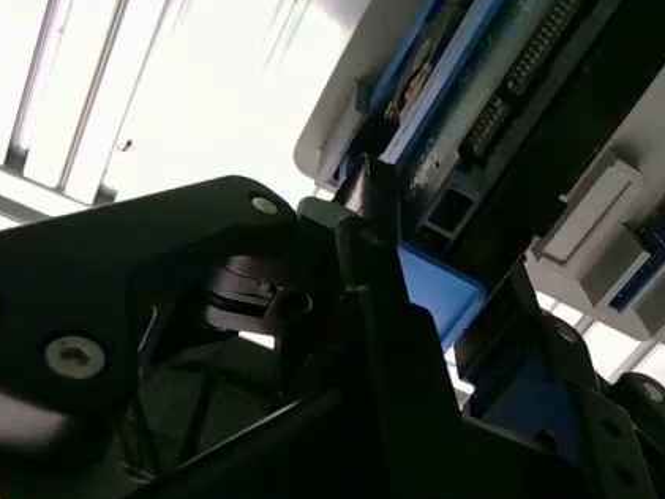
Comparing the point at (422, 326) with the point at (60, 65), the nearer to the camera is the point at (422, 326).
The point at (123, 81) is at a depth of 271 millimetres.
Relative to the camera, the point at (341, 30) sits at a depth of 254 millimetres.
